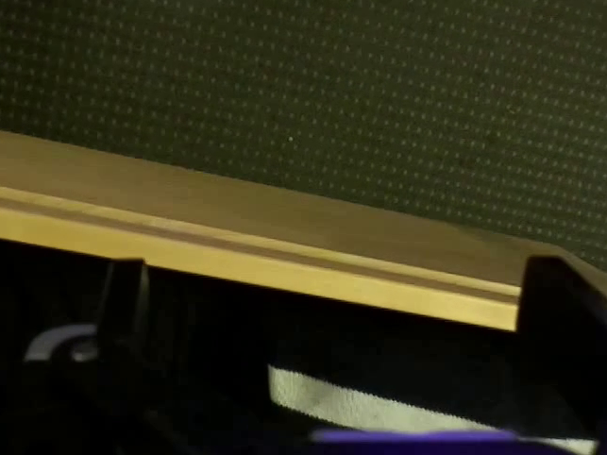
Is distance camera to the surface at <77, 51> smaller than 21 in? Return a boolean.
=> false
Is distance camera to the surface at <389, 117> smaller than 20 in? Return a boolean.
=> false
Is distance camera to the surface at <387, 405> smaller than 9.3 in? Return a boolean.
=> false
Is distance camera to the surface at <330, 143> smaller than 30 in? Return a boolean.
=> false
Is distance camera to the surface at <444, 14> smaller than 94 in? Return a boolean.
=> true
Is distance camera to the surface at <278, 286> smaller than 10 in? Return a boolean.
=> false
